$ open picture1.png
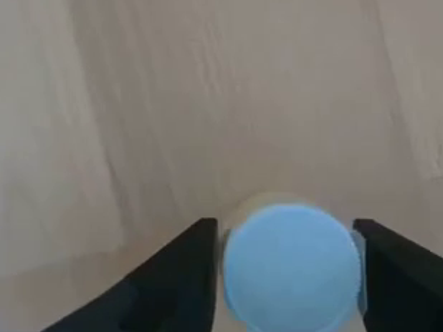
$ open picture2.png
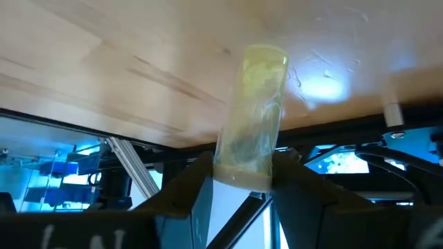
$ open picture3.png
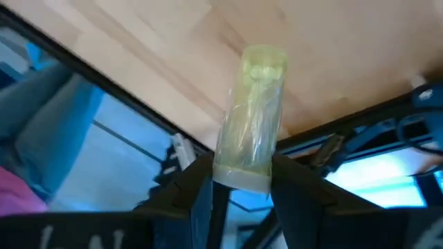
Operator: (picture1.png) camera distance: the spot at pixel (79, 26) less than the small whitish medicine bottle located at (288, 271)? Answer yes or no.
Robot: no
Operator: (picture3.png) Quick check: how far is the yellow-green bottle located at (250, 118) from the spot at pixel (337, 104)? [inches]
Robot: ~8.2 inches
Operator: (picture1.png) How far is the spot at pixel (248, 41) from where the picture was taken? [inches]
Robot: ~5.8 inches
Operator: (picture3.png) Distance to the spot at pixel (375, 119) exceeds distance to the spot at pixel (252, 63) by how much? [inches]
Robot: ~5.5 inches
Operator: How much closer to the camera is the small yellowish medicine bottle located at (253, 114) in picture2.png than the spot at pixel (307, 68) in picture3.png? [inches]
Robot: 5.4 inches
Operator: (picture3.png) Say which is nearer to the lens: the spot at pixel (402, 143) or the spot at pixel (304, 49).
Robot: the spot at pixel (304, 49)
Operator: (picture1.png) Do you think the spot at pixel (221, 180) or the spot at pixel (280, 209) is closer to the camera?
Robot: the spot at pixel (280, 209)
